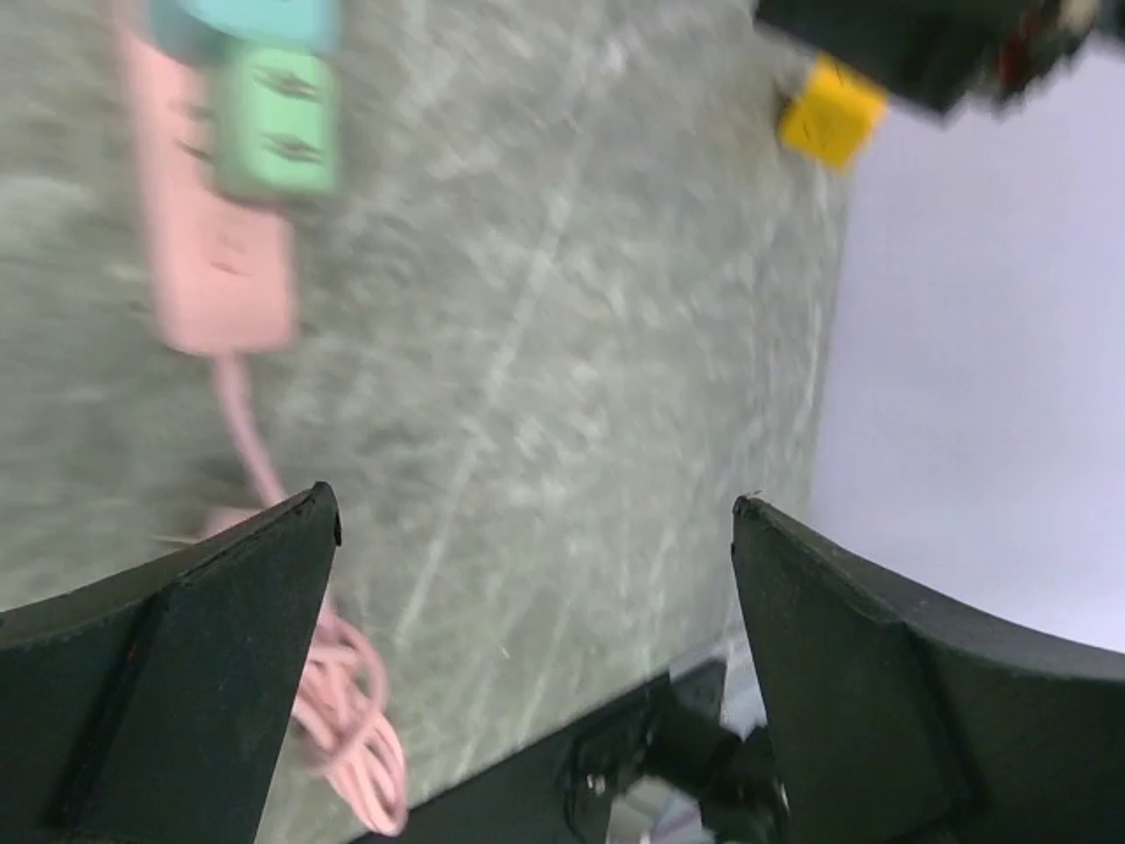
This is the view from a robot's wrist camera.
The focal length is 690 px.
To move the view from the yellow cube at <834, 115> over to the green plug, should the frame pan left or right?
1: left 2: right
1
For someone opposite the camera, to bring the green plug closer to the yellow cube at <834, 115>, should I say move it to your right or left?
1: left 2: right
1
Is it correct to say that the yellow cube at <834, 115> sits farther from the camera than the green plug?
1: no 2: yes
2
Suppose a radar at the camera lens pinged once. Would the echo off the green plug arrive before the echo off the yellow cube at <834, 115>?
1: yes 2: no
1
